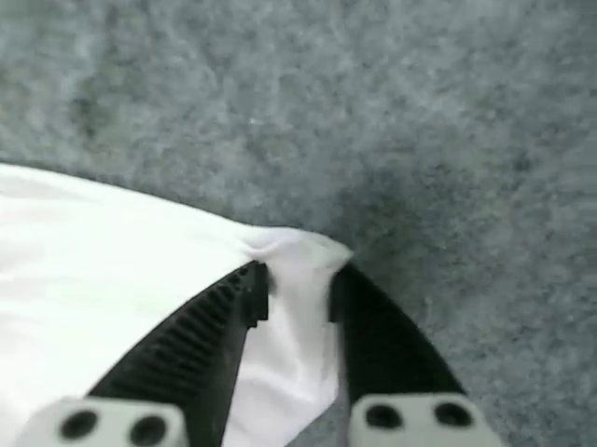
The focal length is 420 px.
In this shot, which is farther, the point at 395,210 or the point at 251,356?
the point at 251,356

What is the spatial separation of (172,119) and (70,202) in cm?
3.9

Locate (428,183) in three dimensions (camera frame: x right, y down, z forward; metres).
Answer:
(0.034, -0.009, 0.107)

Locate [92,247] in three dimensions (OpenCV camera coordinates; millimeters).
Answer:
(-57, 8, 121)

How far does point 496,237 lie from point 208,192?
0.078m

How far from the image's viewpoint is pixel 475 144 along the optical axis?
0.101 metres

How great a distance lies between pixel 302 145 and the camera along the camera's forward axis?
10.3cm

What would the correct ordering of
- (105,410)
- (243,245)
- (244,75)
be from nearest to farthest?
(105,410)
(244,75)
(243,245)

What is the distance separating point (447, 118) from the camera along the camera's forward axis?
99 millimetres

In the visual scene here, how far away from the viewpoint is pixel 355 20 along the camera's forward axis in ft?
0.292

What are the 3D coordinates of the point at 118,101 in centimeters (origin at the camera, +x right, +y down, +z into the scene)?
(-4.1, -2.8, 10.0)

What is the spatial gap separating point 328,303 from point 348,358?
3.2 cm

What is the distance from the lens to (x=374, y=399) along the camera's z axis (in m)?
0.078

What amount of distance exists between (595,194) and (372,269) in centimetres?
5.9

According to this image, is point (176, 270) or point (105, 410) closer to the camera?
point (105, 410)

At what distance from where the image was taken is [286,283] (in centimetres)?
12.3

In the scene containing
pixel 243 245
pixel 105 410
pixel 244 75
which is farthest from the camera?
pixel 243 245

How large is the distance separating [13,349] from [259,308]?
0.090 meters

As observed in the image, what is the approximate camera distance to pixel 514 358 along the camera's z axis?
13.6cm

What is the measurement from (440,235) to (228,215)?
5.8cm

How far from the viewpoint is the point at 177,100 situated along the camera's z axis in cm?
9.9

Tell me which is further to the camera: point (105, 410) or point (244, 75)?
point (244, 75)

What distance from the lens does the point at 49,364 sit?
0.145 meters
